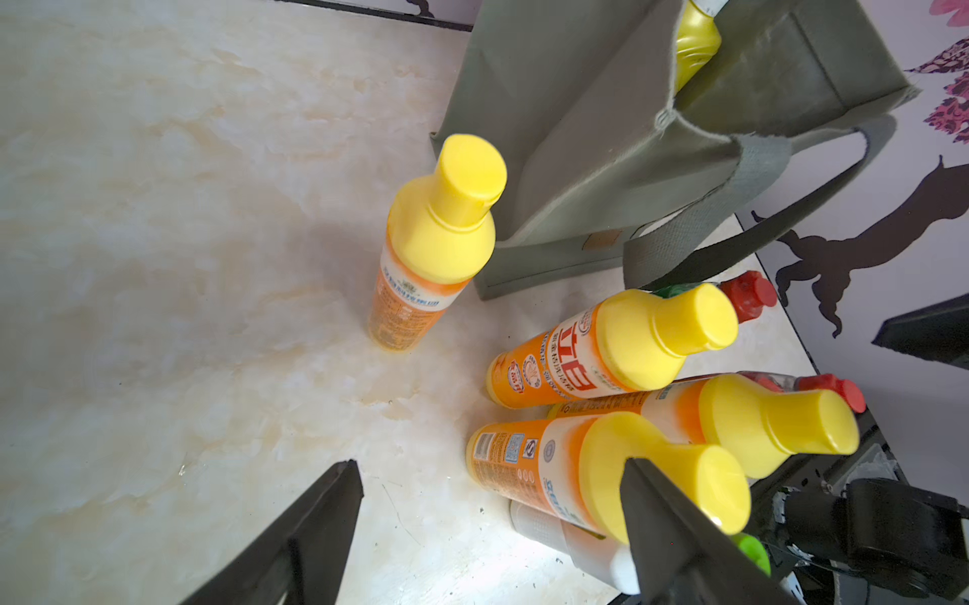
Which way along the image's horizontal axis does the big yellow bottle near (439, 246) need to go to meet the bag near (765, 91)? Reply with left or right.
right

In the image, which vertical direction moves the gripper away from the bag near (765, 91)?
down

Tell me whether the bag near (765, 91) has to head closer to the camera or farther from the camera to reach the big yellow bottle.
closer

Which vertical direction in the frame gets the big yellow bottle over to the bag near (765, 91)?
up

